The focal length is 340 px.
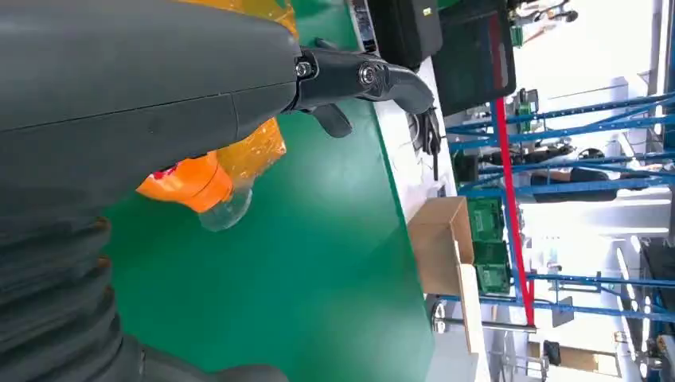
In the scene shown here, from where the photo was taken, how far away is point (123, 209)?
0.30 m
